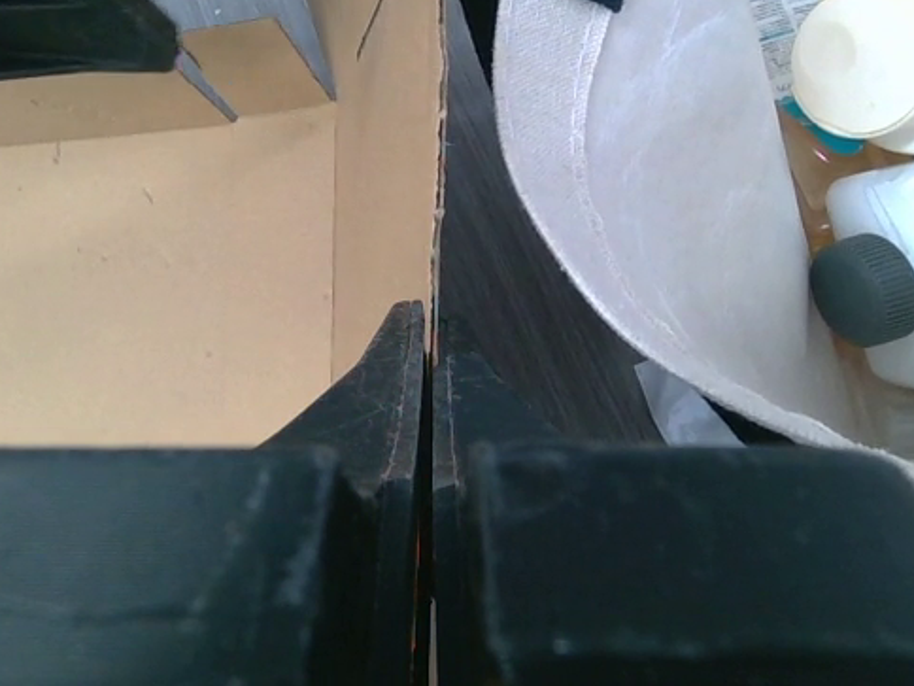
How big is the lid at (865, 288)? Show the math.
Real size ≈ 3.4 cm
Endpoints: (841, 240), (891, 340)
Apparent size = √((891 − 841)² + (340 − 240)²) = 112 px
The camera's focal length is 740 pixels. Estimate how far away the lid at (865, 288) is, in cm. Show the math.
Distance from the camera = focal length × real size ÷ apparent size = 740 × 3.4 ÷ 112 = 22.5 cm
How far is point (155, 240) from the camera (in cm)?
35.2
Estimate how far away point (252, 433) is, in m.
0.335
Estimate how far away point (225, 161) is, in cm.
36.0
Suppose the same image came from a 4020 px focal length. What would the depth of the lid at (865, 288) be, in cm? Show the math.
Distance from the camera = focal length × real size ÷ apparent size = 4020 × 3.4 ÷ 112 = 122.0 cm
